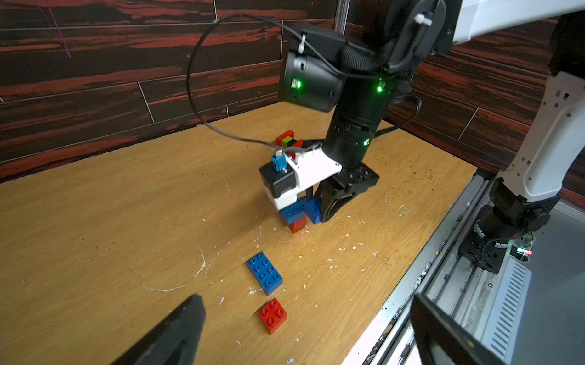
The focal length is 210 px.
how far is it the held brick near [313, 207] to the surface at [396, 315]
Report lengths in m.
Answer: around 0.221 m
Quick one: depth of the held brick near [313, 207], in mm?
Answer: around 335 mm
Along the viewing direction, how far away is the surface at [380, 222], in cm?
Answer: around 47.7 cm
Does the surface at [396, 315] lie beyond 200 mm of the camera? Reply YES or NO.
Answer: YES
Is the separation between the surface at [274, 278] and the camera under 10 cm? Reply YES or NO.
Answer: NO
